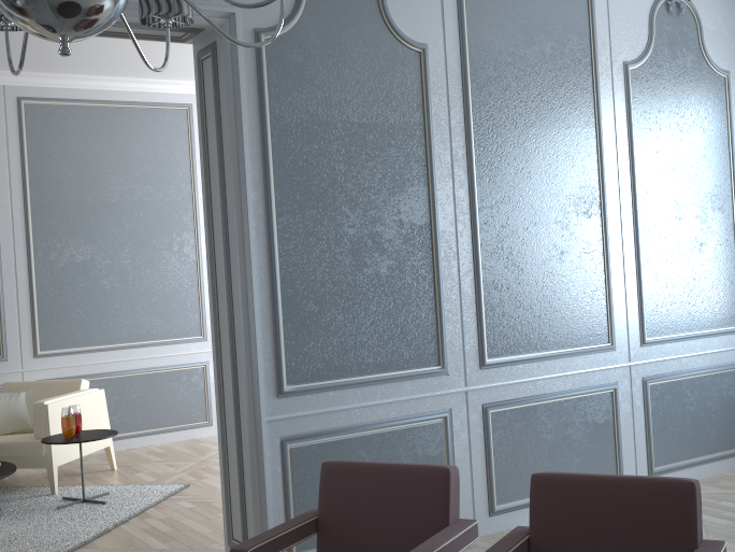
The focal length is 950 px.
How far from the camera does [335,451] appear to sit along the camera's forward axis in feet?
12.7

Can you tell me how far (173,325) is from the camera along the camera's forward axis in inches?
288

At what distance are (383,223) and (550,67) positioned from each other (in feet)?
4.04

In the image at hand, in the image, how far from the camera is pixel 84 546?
4537mm

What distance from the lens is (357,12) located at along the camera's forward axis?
3.98m

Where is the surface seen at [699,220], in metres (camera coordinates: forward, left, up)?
(5.04, -1.77, 0.30)

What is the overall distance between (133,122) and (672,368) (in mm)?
4365

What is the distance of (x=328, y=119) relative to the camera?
389 centimetres

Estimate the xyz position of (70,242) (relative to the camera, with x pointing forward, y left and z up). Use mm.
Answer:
(6934, 2143, 241)

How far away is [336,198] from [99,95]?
3.81 m

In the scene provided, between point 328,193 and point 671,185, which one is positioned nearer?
point 328,193

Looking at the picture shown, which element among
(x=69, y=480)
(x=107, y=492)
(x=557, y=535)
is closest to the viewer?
(x=557, y=535)

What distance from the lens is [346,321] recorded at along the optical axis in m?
3.91

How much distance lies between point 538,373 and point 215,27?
2.98 m

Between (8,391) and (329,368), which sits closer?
(329,368)

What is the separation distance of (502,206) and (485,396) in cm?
87

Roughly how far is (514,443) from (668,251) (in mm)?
1388

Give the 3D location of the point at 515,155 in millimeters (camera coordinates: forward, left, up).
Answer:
(4396, -685, 558)

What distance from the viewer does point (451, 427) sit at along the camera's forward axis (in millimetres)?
4173

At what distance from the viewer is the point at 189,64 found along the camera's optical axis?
6.77 m

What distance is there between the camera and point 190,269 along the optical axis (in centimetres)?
740

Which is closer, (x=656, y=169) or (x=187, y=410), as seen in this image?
(x=656, y=169)

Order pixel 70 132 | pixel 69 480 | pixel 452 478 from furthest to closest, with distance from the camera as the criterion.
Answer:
pixel 70 132
pixel 69 480
pixel 452 478
